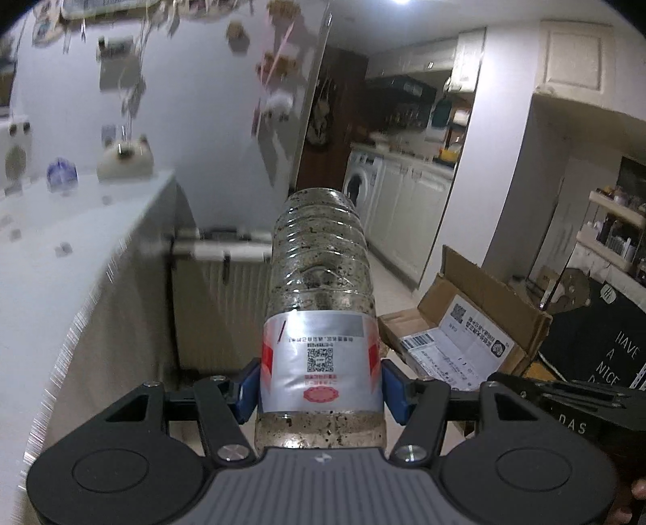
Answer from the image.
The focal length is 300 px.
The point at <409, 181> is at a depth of 202 cm.
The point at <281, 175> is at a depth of 99 cm.
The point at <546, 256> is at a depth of 144 cm.
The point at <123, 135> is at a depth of 72 cm.
